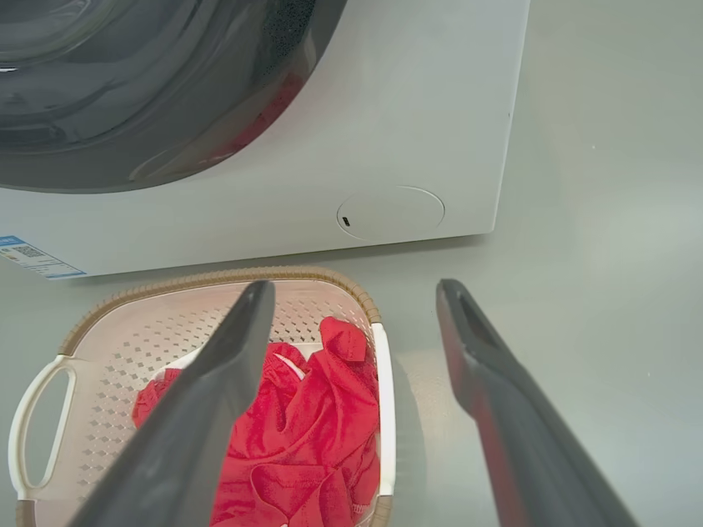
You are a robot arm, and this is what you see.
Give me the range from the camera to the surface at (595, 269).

0.438 meters

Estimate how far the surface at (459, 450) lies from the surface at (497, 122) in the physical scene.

0.295 meters

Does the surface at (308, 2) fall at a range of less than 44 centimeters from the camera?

yes

